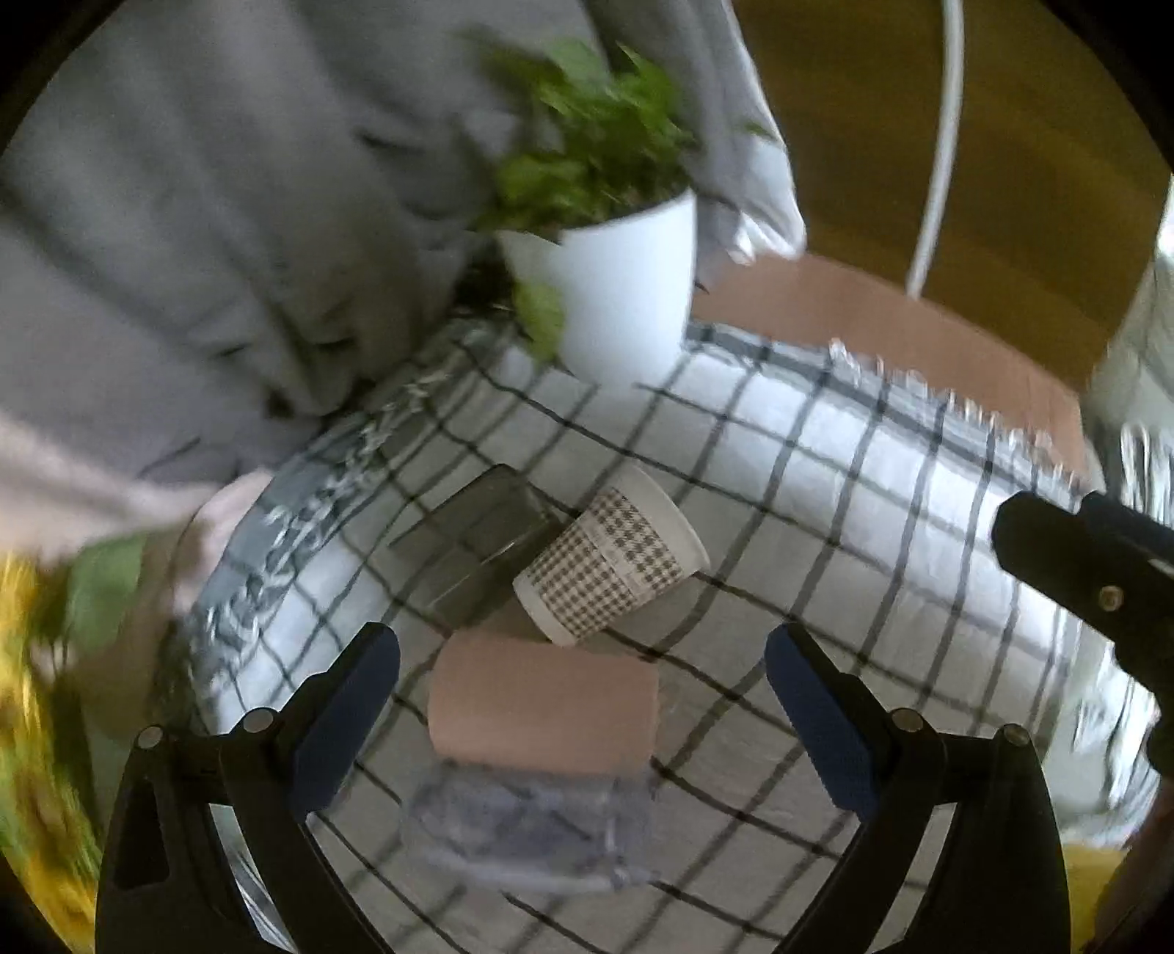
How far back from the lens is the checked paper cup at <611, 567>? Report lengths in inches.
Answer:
8.9 in
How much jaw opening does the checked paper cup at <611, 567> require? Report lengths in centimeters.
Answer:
5.8 cm
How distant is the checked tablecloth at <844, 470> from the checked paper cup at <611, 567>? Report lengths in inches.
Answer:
7.5 in
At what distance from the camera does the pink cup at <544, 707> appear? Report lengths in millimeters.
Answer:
190 mm
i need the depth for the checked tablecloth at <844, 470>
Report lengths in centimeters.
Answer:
28.3 cm
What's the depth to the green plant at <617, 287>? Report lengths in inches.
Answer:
10.3 in
